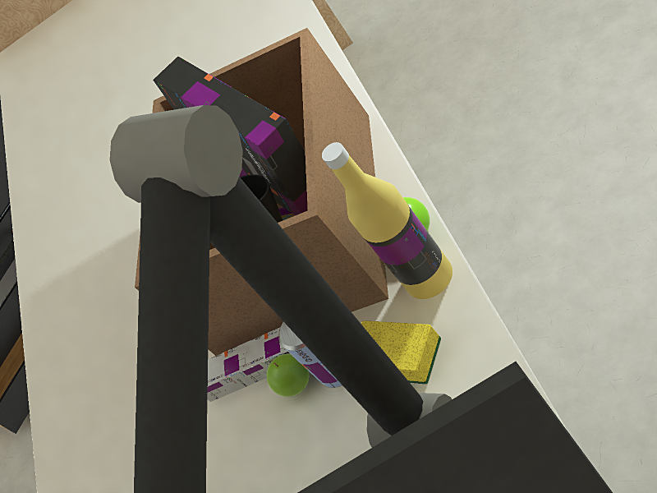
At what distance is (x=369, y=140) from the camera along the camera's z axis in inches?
65.05

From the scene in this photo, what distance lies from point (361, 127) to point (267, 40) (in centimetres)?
45.5

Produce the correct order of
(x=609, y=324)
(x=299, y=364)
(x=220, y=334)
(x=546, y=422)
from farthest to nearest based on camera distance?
(x=609, y=324) → (x=220, y=334) → (x=299, y=364) → (x=546, y=422)

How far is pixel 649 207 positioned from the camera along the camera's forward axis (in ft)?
6.74

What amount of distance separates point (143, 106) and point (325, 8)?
2.888 ft

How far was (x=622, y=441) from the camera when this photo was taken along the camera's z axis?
5.897 feet

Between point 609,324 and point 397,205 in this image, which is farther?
point 609,324

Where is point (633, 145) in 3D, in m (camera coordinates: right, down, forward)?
(0.678, -0.223, 2.166)

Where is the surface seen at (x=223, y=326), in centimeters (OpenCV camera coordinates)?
(-16.0, 12.2, 148.5)

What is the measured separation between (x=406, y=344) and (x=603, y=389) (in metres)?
0.70

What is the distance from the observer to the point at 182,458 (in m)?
0.79

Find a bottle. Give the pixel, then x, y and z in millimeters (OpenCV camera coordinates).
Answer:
(390,228), at (82, -25, 1294)

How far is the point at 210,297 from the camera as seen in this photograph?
4.681ft

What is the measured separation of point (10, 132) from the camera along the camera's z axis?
90.76 inches

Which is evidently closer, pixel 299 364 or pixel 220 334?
pixel 299 364

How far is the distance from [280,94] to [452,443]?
0.87 m

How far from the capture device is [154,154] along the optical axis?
81.6 centimetres

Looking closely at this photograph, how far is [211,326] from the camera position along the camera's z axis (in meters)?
1.48
